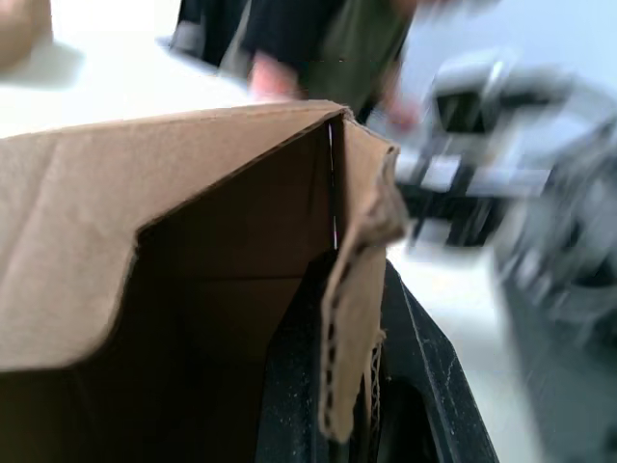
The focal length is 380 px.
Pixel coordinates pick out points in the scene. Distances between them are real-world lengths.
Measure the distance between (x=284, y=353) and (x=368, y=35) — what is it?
926 millimetres

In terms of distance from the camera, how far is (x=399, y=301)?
0.071m

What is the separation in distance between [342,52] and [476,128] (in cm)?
73.1

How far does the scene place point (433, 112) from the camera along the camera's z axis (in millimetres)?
217

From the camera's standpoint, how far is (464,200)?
7.94 inches

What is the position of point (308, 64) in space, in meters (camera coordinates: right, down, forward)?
(-0.001, -0.358, 0.829)

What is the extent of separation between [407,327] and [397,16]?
0.962 m

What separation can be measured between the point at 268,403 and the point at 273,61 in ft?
2.730

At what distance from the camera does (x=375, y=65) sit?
0.875 metres

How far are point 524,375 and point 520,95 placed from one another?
0.269 metres

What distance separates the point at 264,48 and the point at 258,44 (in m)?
0.014

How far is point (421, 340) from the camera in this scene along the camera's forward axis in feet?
0.214

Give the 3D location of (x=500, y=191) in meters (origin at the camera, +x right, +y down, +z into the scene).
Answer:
(0.101, -0.020, 0.200)

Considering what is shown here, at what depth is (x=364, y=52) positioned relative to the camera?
0.863 metres

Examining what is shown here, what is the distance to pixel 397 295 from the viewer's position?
0.072 m

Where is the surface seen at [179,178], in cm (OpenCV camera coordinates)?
(-1.8, -0.7, 5.5)

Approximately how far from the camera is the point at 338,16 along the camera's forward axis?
32.75 inches

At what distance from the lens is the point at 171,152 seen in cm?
5.6
